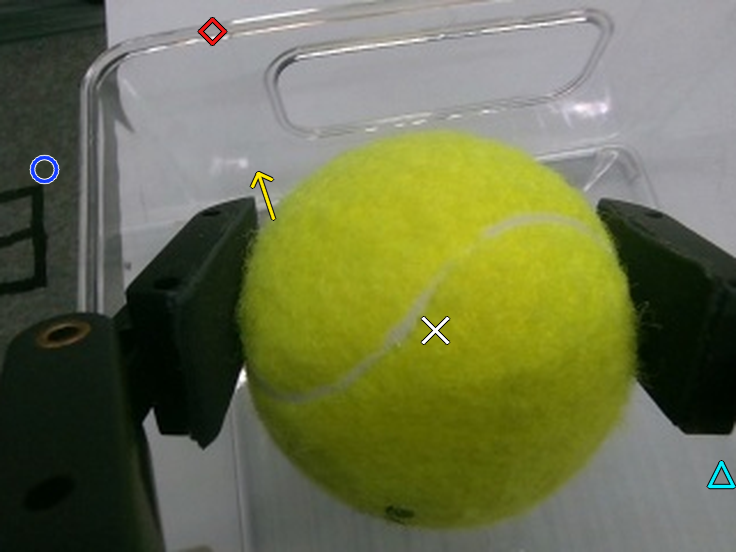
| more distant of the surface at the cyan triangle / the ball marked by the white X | The surface at the cyan triangle |
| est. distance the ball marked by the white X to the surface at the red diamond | 8.6 cm |
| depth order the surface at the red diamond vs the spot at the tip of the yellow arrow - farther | The spot at the tip of the yellow arrow |
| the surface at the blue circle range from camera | 97.4 cm |
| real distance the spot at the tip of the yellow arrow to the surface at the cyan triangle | 17.1 cm |
